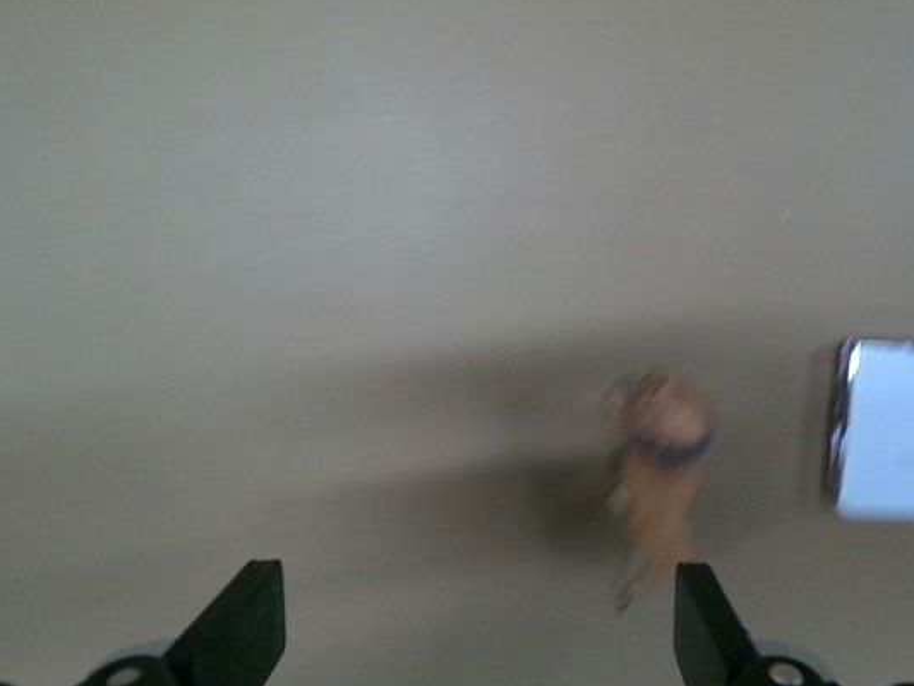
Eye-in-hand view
finger-to-phone gap (inches) = 10.1
the lion approach depth from the jaw tips (inches) = 4.5
lateral correction for the lion = right
